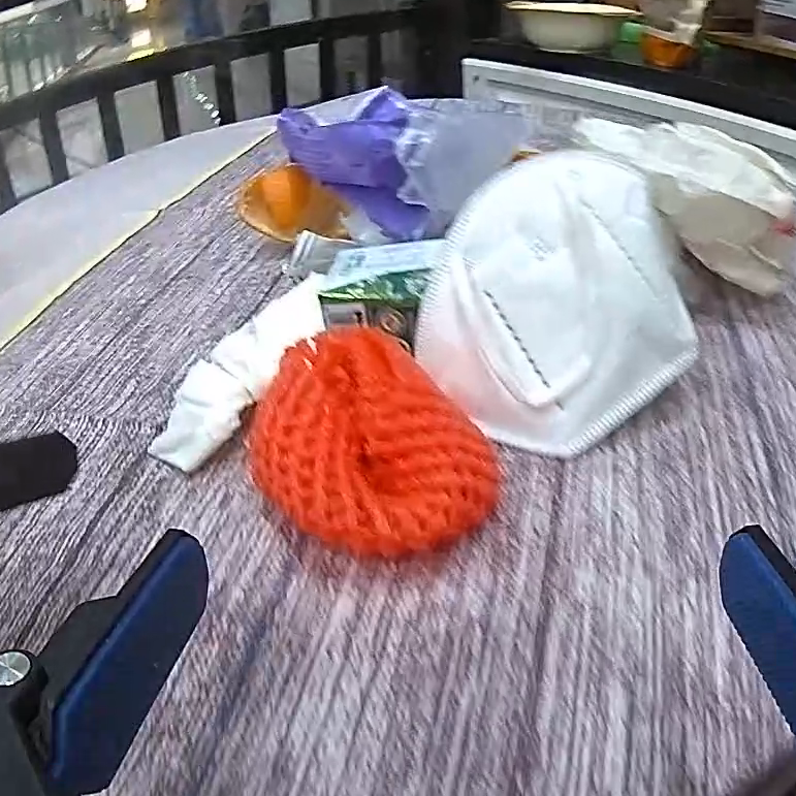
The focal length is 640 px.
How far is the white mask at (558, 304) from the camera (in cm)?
24.3
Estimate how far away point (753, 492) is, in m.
0.213
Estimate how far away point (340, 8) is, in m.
1.414
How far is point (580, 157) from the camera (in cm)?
23.0
